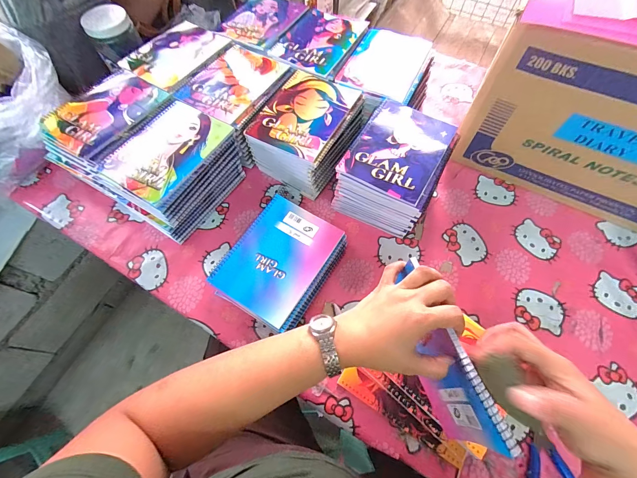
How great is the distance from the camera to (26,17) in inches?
23.45

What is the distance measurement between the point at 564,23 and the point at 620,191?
323 millimetres

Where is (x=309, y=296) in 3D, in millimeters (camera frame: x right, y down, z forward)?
(-15, 95, 490)

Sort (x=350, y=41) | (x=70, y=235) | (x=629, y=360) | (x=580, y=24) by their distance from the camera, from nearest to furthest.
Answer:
(x=580, y=24), (x=629, y=360), (x=70, y=235), (x=350, y=41)

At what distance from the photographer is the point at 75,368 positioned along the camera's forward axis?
3.654ft

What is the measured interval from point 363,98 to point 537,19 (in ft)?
0.923

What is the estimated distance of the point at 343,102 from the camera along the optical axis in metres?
0.576

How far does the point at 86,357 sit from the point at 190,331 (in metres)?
0.381

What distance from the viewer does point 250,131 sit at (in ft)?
1.798

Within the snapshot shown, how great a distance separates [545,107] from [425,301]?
1.368 ft

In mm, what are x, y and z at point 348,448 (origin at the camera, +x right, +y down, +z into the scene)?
(63, 433, 612)

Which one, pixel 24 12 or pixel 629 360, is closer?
pixel 629 360

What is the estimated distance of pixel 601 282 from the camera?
534 millimetres

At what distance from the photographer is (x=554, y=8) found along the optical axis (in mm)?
386

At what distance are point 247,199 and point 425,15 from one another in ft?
4.404

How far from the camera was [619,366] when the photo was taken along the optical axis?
18.60 inches

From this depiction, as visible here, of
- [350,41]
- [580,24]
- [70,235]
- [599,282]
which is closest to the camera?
[580,24]

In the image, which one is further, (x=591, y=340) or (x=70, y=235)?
(x=70, y=235)

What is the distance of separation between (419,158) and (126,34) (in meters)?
0.698

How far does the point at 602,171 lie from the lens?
0.514 metres

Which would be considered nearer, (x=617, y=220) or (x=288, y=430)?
(x=288, y=430)

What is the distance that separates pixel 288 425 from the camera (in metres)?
0.532

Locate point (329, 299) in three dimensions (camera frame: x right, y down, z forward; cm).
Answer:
(2.0, 10.6, 52.4)
